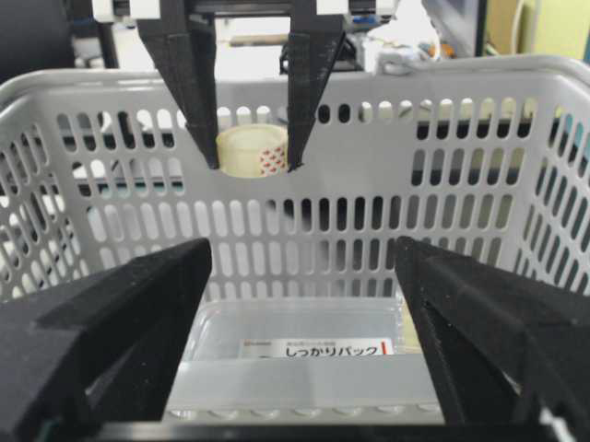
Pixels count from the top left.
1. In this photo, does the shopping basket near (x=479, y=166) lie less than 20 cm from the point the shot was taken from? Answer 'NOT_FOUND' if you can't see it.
No.
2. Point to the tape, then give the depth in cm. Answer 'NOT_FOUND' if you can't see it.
(x=251, y=150), 26.2 cm
